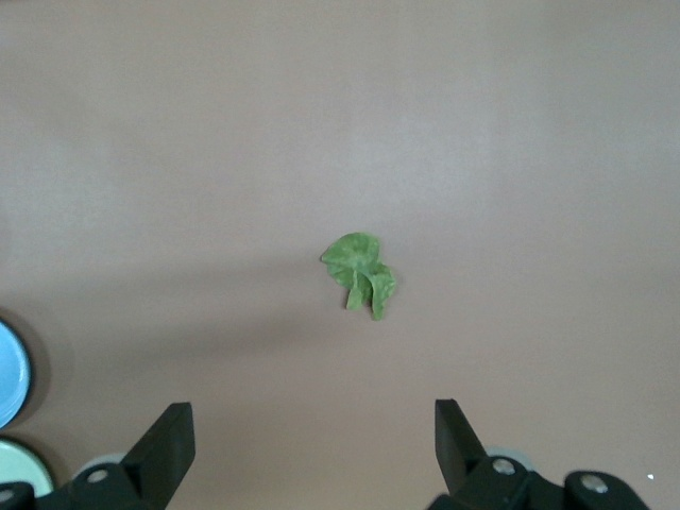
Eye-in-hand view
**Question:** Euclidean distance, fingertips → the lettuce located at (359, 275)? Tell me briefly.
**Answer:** Distance from the claw tips to the lettuce located at (359, 275) is estimated at 420mm.

